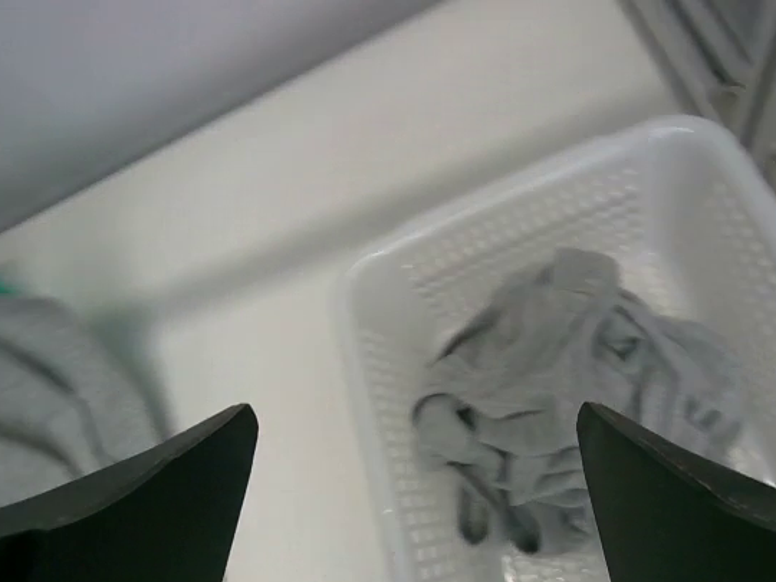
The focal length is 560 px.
Would you say the cloth at (564, 341) sits to the left of the gripper?
(A) Yes
(B) No
Answer:
(B) No
Determine whether the gripper fingers lie to the left or right of the basket at (666, 194) in image coordinates.
(A) right
(B) left
Answer:
(B) left
Moving the cloth at (564, 341) toward the basket at (666, 194): up or down, as seen in the picture?
(A) up
(B) down
Answer:
(A) up
